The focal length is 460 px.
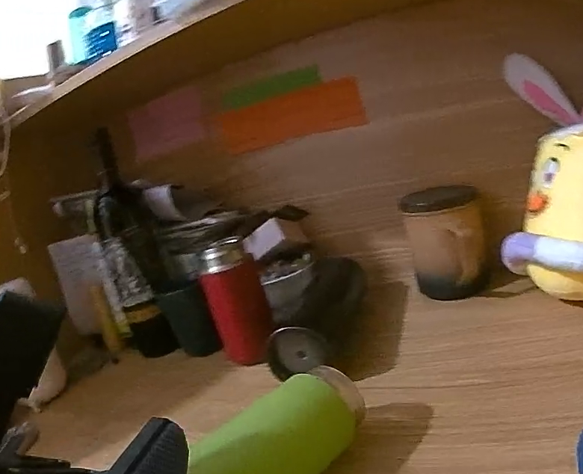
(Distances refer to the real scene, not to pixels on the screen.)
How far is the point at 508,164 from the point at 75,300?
25.07 inches

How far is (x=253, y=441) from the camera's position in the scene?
246 mm

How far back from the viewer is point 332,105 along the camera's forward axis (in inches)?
22.88

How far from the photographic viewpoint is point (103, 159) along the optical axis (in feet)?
1.78

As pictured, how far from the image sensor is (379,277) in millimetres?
620

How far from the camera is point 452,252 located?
1.543 feet

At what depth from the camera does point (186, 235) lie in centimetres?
59.0

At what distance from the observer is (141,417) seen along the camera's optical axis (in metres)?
0.43

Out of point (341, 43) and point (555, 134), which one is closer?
point (555, 134)

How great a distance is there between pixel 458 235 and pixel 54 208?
1.893 feet

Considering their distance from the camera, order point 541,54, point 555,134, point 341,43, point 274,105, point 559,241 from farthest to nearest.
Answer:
point 274,105 → point 341,43 → point 541,54 → point 555,134 → point 559,241

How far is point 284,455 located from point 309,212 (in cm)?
42.5

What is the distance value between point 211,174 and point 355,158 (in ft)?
0.74

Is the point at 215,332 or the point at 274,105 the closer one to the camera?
the point at 215,332

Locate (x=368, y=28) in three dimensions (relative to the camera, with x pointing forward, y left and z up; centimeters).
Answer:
(53.0, -8.5, 26.4)

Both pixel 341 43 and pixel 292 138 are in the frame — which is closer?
pixel 341 43

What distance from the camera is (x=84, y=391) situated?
523 millimetres

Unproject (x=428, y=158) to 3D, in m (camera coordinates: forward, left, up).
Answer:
(0.548, -0.166, 0.099)

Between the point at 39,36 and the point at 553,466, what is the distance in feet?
3.47

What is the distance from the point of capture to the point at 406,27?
1.674 feet

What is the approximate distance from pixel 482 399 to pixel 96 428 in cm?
37.9

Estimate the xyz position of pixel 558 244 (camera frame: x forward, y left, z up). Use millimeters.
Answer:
(344, -225, -2)

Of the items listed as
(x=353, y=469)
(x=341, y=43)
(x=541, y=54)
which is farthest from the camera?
(x=341, y=43)
